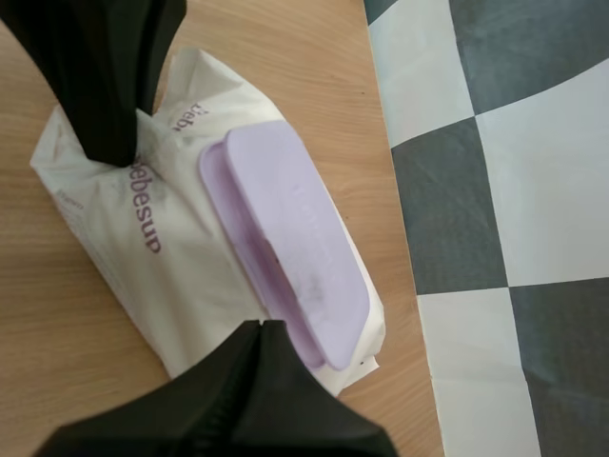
Tell me how much more distant the spot at pixel <419, 292> is than the spot at pixel <39, 284>.
a: 55.8 cm
b: 11.8 cm
c: 33.3 cm
d: 19.8 cm

d

Which is the far one, the spot at pixel <527, 387> or the spot at pixel <400, 195>?
a: the spot at pixel <527, 387>
b: the spot at pixel <400, 195>

b

So how far away from us is the spot at pixel <571, 398> in this picture?
a: 13.3 cm
b: 27.0 cm

b

How far does the spot at pixel <419, 292> sit from the spot at pixel <462, 278>?
a: 4.8 cm
b: 2.3 cm

a

Could you estimate how far the spot at pixel <462, 278> is from the camera?
a: 34.3 cm
b: 16.2 cm
c: 152.8 cm
d: 72.3 cm

a

How far is the spot at pixel <482, 287> from me, looking through this camera?
a: 20.9 cm
b: 32.9 cm

b

